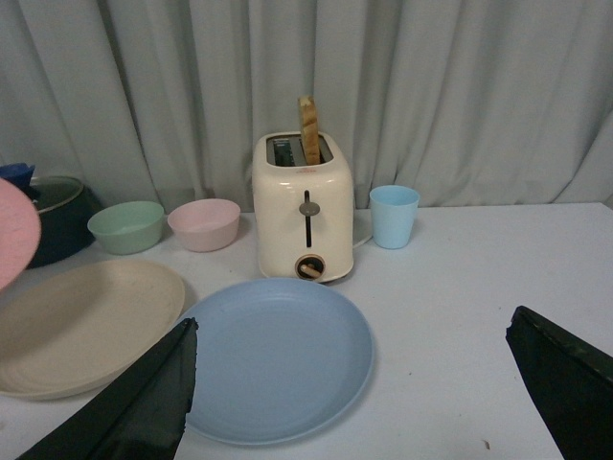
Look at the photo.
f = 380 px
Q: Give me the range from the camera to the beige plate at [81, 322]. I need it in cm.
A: 48.1 cm.
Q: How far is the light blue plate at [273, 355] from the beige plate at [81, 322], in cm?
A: 25.6 cm.
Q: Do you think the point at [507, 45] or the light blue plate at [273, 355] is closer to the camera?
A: The light blue plate at [273, 355].
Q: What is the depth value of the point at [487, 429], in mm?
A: 352 mm.
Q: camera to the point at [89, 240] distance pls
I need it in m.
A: 0.645 m.
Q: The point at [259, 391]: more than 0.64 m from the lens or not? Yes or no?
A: No.
